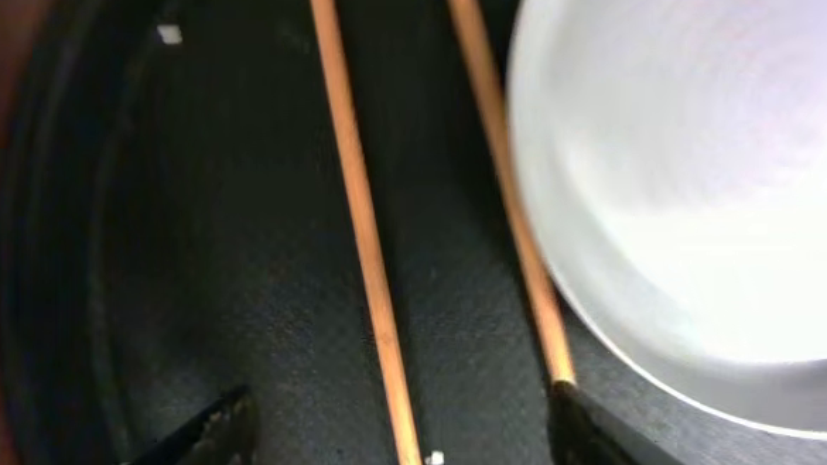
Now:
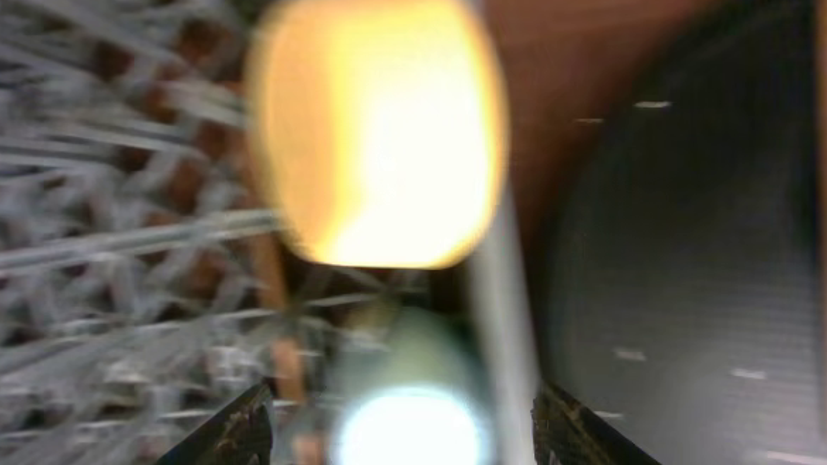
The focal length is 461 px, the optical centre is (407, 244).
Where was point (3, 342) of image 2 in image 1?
out of view
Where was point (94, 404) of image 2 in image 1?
out of view
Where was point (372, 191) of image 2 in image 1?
out of view
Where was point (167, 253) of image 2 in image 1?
out of view
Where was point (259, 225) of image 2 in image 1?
out of view
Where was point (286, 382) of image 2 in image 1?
out of view
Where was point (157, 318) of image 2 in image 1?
out of view
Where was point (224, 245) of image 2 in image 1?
out of view
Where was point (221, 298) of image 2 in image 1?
out of view
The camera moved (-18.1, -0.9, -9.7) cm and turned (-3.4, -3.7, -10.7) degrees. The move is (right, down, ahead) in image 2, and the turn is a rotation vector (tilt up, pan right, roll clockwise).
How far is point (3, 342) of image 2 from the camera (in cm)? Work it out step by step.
In image 1: out of view, so can't triangulate
Depth by eye ≈ 28.2 cm
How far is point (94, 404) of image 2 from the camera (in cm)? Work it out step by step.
In image 1: out of view, so can't triangulate
Depth by eye ≈ 28.7 cm
